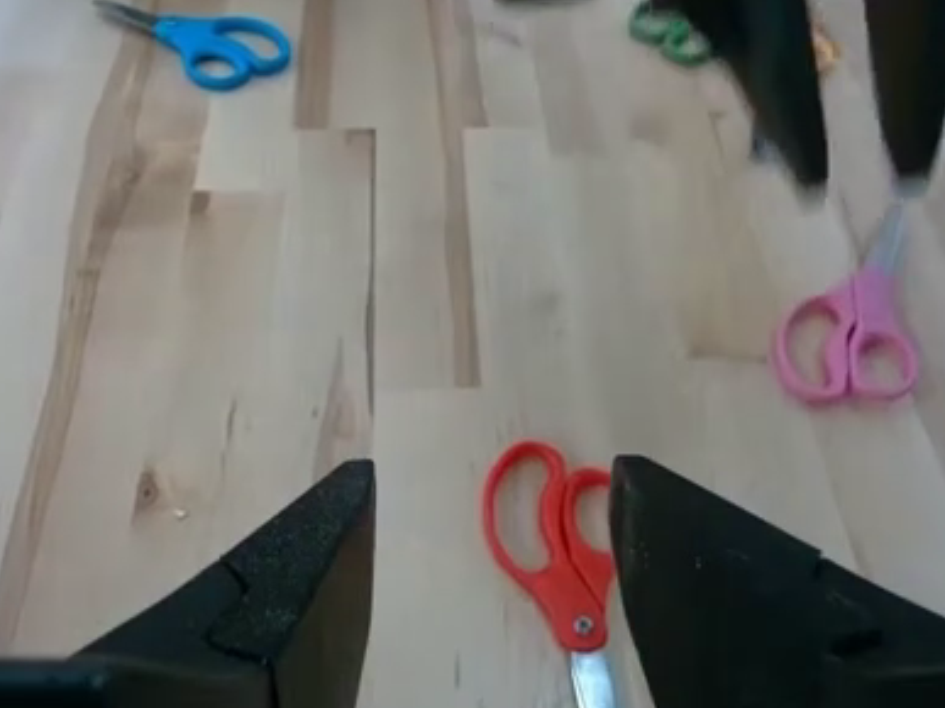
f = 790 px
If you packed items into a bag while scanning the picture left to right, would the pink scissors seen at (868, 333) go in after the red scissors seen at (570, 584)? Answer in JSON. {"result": "yes"}
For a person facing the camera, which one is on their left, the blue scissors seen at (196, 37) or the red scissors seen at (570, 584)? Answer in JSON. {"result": "the red scissors"}
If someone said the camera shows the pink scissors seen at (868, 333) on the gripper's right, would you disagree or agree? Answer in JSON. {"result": "agree"}
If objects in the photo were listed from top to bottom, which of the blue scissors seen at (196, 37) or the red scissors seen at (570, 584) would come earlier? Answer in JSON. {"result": "the blue scissors"}
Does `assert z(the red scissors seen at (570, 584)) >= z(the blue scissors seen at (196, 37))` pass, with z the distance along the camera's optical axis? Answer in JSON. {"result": "no"}
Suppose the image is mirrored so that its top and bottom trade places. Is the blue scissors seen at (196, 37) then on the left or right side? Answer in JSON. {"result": "left"}
